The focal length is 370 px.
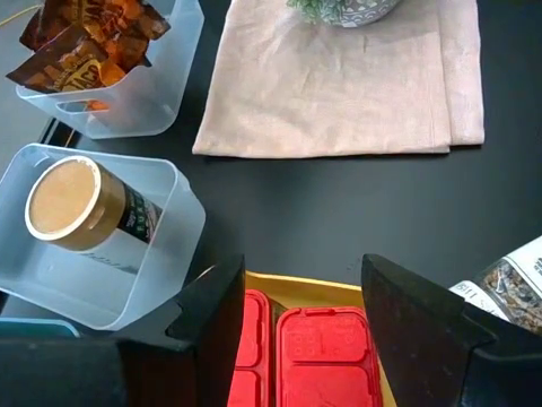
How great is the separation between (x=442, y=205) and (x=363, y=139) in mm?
80

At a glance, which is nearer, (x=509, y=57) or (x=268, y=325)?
(x=268, y=325)

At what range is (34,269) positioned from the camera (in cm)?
34.8

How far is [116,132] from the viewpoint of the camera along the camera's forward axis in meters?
0.384

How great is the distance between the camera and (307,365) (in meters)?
0.171

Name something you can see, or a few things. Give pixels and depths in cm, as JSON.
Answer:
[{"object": "red boxes", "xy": [306, 356], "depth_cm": 17.3}]

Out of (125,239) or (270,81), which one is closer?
(125,239)

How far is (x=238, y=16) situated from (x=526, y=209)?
1.087 feet

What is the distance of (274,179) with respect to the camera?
31.7 cm

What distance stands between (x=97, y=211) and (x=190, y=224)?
8.7 cm

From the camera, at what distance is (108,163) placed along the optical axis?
1.006 ft

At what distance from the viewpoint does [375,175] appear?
0.958 feet

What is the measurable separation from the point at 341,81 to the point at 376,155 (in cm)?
8.2

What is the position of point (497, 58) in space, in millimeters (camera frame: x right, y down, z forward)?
(184, -118, 303)

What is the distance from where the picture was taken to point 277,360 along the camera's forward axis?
17.6cm

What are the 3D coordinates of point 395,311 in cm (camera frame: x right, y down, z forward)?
(2.7, 2.4, 8.1)

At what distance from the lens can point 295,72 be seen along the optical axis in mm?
353

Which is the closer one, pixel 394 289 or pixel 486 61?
pixel 394 289
